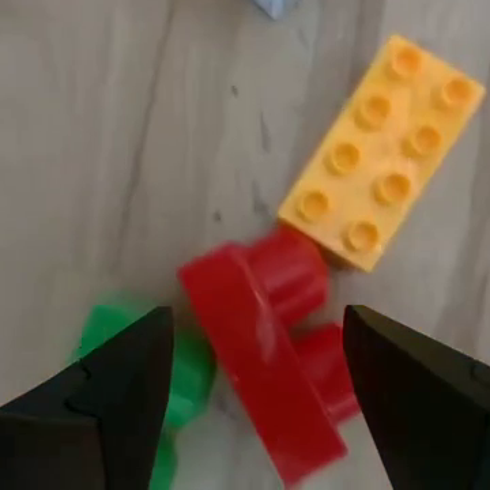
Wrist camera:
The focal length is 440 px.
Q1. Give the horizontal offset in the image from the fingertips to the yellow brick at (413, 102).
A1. 4.6 cm to the right

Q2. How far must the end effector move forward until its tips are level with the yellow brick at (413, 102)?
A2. 3.5 cm

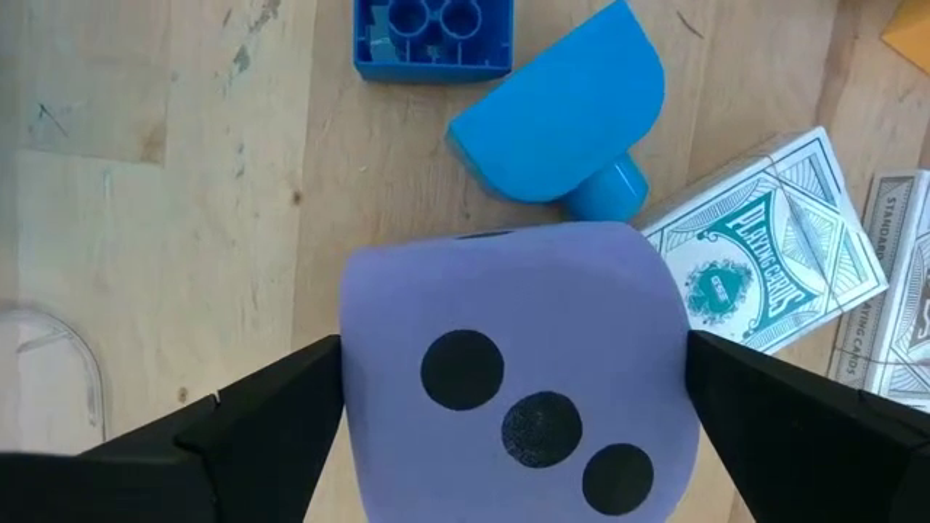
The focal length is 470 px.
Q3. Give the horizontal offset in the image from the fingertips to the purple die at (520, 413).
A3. 0.1 cm to the right

